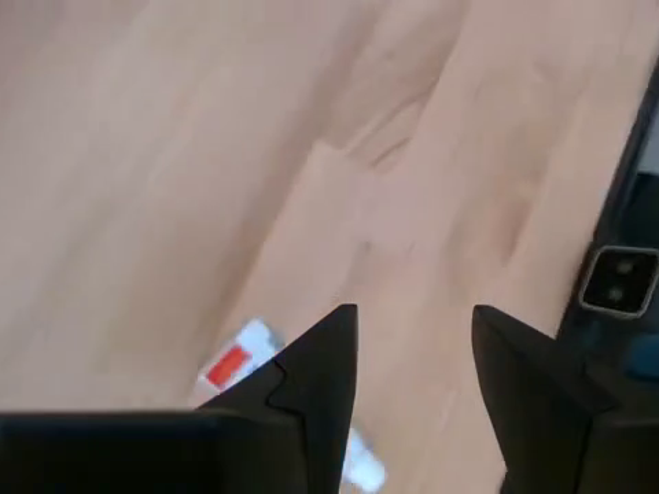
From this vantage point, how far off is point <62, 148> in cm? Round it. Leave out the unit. 19
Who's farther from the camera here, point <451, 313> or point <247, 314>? point <451, 313>
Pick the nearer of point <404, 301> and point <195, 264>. point <195, 264>
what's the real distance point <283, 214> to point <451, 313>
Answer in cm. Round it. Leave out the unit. 11
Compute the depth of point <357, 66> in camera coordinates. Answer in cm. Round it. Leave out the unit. 23
